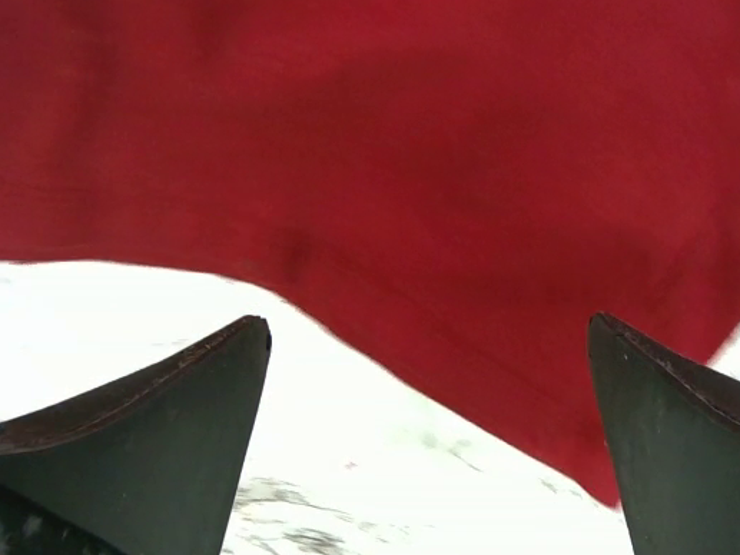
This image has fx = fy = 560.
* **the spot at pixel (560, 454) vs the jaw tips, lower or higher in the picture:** lower
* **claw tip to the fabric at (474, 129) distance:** 84 mm
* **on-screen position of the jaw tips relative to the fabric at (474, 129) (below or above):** below
